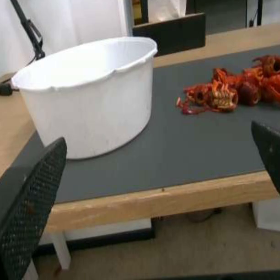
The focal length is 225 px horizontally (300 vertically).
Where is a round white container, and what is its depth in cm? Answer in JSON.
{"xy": [89, 92], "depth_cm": 27.2}
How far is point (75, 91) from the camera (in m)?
0.27
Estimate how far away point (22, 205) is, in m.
0.07
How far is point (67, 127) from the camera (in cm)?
28.8
